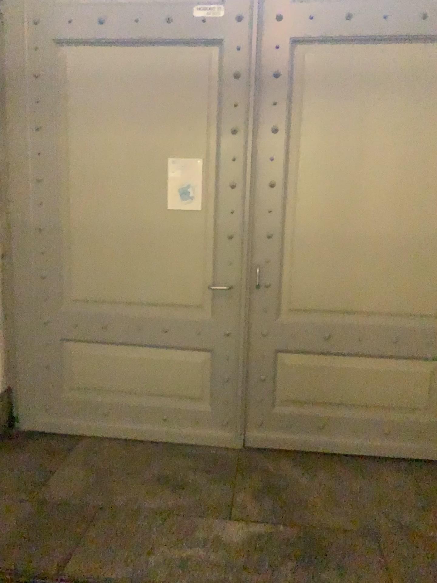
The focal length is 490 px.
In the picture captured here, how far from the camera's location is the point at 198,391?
3.12 meters

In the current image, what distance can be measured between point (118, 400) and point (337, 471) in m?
1.44

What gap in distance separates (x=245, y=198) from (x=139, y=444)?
1717 millimetres

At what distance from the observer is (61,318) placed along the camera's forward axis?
125 inches

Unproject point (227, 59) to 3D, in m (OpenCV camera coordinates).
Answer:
(0.06, -1.30, 2.81)

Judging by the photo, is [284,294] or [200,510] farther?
[284,294]

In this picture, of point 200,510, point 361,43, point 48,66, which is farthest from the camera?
point 48,66

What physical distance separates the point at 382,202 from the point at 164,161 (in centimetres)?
132

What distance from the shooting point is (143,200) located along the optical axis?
9.82 feet

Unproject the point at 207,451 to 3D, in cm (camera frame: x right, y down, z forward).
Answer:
(-7, 105, 310)

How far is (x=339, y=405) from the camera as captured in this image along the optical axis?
10.1 feet

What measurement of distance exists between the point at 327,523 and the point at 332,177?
1.88 metres

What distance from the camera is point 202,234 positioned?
9.74 ft

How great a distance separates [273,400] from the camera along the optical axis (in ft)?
10.2

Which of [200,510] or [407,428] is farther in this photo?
[407,428]

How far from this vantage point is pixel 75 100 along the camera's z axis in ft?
9.67

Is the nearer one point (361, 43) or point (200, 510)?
point (200, 510)

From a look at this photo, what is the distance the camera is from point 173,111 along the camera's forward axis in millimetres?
2889

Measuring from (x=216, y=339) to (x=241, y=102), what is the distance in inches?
56.1

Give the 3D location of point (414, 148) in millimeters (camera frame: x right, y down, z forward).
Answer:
(1129, -787, 2803)

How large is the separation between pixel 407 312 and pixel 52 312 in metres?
2.23

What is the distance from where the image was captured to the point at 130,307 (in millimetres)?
3104

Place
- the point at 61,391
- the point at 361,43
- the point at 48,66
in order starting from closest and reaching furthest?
1. the point at 361,43
2. the point at 48,66
3. the point at 61,391
